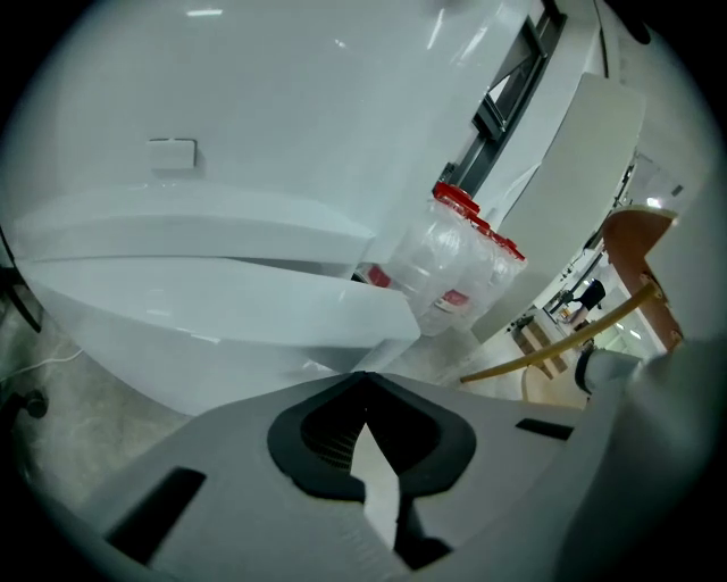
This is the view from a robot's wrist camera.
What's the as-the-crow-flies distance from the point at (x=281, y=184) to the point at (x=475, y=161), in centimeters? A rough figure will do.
129 cm
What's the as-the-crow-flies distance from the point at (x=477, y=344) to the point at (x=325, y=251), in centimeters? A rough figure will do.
107 cm
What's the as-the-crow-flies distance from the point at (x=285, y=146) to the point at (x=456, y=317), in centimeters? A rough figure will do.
77 cm
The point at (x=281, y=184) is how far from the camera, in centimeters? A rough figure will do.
8 cm
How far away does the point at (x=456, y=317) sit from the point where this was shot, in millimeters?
674 mm
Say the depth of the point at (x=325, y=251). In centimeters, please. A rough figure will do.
9 cm
